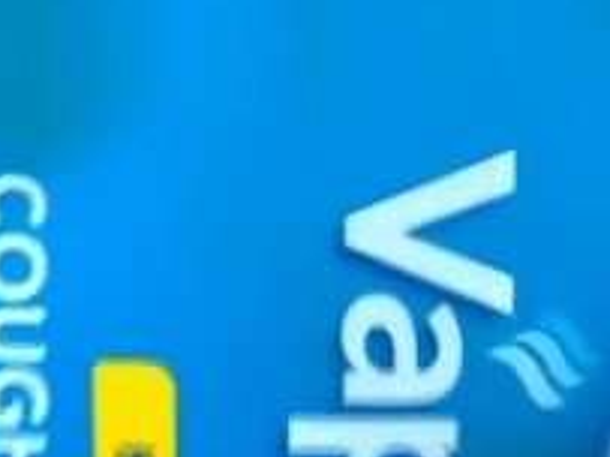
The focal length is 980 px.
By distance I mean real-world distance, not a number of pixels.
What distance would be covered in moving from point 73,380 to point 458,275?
0.026 meters

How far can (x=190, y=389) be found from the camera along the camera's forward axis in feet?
0.214

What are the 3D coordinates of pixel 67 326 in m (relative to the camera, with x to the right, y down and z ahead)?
(-0.015, 0.006, 0.065)

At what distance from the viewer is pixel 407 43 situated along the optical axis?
61mm

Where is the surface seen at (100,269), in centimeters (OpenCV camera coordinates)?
(-1.3, 0.2, 6.4)

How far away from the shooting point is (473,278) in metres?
0.063

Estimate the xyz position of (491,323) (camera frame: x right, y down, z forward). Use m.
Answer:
(0.012, 0.006, 0.064)

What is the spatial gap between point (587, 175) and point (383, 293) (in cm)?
1.5

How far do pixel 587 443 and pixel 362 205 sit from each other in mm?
22

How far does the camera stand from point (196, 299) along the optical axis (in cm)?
6.4

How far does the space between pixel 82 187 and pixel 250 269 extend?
1.2cm

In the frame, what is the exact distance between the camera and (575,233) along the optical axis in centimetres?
6.3

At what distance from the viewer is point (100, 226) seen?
2.51 inches

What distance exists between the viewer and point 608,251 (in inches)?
2.47

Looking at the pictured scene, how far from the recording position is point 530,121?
0.062 meters

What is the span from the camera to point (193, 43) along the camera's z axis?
62mm
